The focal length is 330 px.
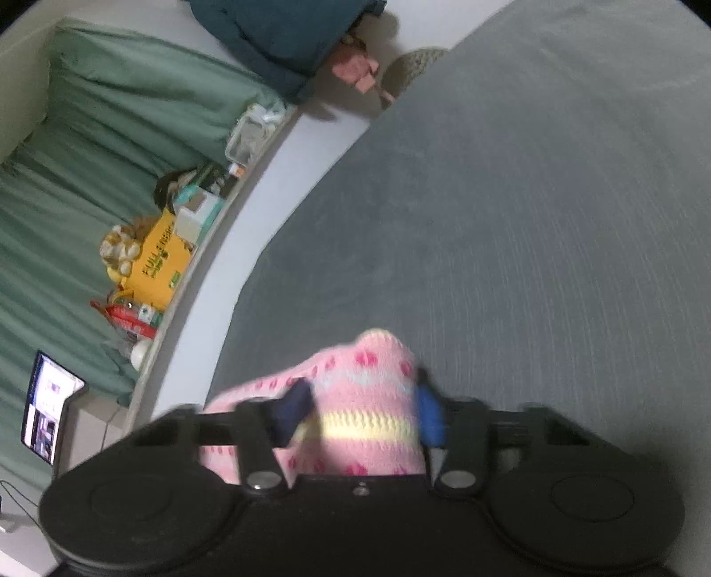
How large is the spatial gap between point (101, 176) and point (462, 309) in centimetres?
170.9

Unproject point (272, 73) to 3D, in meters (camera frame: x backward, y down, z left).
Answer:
(-0.963, -0.866, 0.335)

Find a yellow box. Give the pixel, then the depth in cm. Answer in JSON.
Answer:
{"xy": [160, 262], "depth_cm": 97.5}

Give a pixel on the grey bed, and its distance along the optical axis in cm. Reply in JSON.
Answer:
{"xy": [533, 200], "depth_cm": 13.1}

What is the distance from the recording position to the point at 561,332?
9.7cm

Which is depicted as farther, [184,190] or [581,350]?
[184,190]

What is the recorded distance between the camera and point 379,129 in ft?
1.322

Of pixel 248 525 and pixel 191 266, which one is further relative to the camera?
pixel 191 266

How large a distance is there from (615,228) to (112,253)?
49.24 inches

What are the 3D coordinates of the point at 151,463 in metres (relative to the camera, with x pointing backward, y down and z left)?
(-0.055, 0.034, 0.046)

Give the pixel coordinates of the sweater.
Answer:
(369,360)

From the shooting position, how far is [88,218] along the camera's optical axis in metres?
1.028

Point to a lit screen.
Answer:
(49, 400)

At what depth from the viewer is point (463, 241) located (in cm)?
16.2

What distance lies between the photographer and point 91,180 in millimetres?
1060

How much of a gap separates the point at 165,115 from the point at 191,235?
590 millimetres

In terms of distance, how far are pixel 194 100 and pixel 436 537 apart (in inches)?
57.17

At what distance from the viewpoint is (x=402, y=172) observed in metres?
0.269

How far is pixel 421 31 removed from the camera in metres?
1.072

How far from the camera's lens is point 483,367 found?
0.120 meters

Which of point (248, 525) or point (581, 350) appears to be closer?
point (248, 525)
